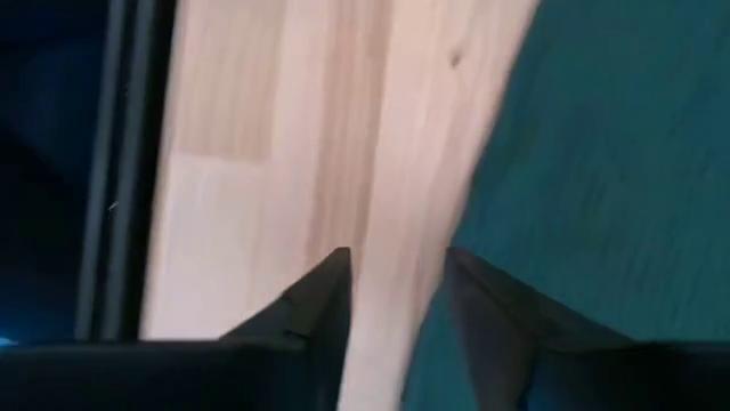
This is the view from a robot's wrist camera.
Which lies at the greater depth: the spot at pixel (491, 376) or the spot at pixel (592, 169)? Answer in a sentence.
The spot at pixel (592, 169) is the farther one.
So how far away from us is the spot at pixel (542, 267) in this picture? Answer in a sentence.
It's roughly 16.0 cm from the lens.
Find the distance between the spot at pixel (362, 140) and the spot at pixel (491, 376). Tell me briefly.
Roughly 10.7 cm.
What's the length of the vector from the spot at pixel (388, 240) to the spot at pixel (592, 169)? Tell me briefly.
roughly 9.3 cm
